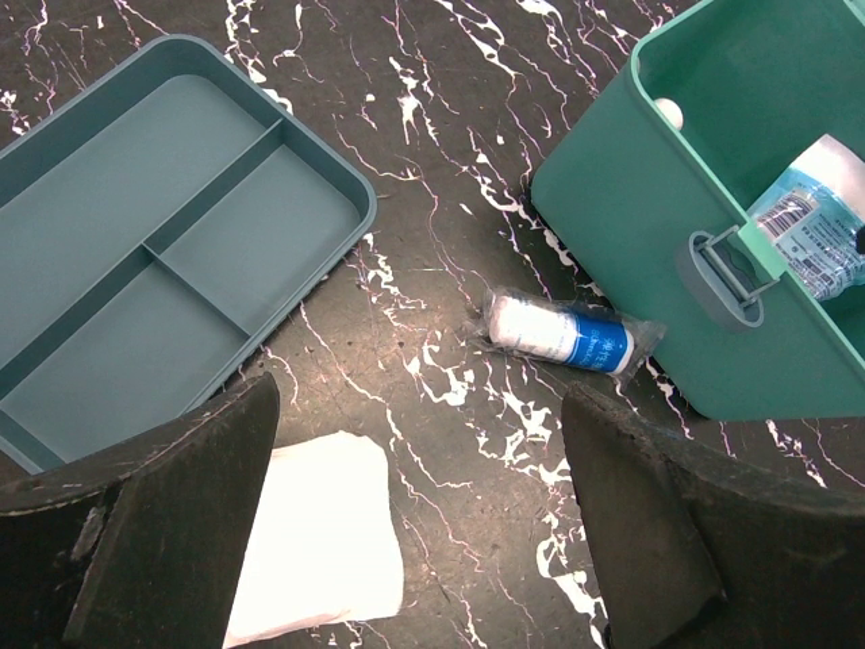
Of the wrapped bandage roll located at (x=561, y=331) and the divided teal tray located at (x=162, y=272), which is farther away from the fingertips on the gripper?
1. the wrapped bandage roll
2. the divided teal tray
2. the divided teal tray
Horizontally in the photo, is the path from the white gauze packet located at (x=318, y=540) to the divided teal tray located at (x=162, y=272) to the right or to the left?
1. left
2. right
1. left
Measured from the white gauze packet located at (x=318, y=540), is the divided teal tray located at (x=162, y=272) up or down in the camera frame?
1. up
2. down
1. up
